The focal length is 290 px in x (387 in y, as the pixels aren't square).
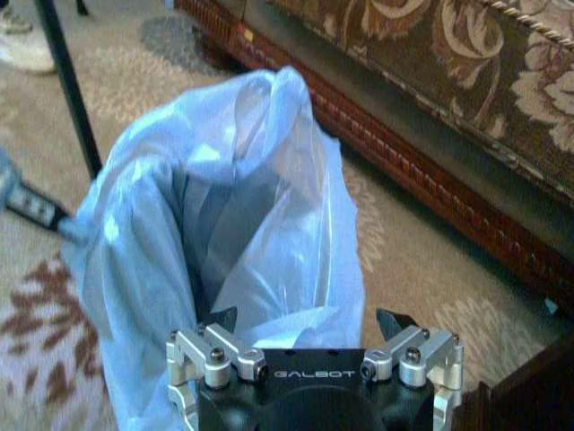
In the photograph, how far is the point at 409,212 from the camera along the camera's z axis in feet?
2.914

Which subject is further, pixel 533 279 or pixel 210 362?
pixel 533 279

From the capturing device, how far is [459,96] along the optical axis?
59.7cm

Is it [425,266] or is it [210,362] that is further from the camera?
[425,266]

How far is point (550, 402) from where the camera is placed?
443 millimetres

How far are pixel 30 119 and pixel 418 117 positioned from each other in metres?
0.896

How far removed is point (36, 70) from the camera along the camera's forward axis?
71.8cm

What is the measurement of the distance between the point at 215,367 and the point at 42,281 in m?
0.494

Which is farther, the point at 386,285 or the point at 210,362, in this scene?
the point at 386,285

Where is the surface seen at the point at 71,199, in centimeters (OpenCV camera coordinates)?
(-41.8, -3.1, 55.5)

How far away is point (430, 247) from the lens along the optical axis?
82.7 centimetres

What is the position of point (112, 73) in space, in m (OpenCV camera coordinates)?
(-0.505, -0.317, 0.826)

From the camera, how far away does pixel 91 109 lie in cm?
71.9

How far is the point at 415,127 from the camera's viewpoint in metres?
0.744

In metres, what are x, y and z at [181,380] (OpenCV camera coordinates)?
(-0.056, 0.062, 0.151)

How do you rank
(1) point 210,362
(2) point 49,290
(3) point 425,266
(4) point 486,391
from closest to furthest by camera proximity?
(1) point 210,362 → (2) point 49,290 → (4) point 486,391 → (3) point 425,266

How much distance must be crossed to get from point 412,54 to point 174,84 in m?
0.672

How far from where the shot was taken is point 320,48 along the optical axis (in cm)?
79.3

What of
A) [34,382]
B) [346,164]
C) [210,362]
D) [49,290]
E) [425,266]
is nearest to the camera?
[210,362]

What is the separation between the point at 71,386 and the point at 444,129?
0.819m

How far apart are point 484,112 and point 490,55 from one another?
80 mm

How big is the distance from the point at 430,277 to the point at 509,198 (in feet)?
0.749

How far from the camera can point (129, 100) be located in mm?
784
